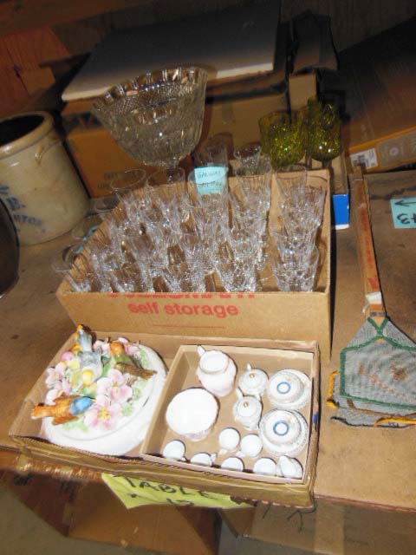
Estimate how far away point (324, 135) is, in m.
0.922
